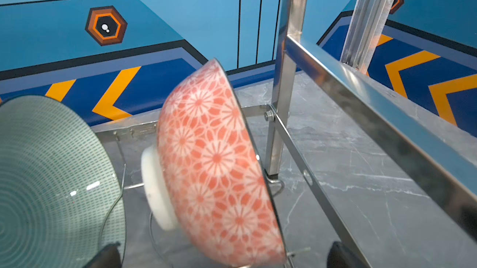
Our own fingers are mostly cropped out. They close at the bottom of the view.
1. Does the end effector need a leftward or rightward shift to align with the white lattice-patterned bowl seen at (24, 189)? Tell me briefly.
Left, judging by the image.
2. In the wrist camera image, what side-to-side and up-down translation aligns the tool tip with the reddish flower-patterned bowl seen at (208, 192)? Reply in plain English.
0.8 cm to the left and 1.5 cm up in the gripper's frame.
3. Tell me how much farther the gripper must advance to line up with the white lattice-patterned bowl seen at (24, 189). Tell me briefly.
About 5.3 cm.
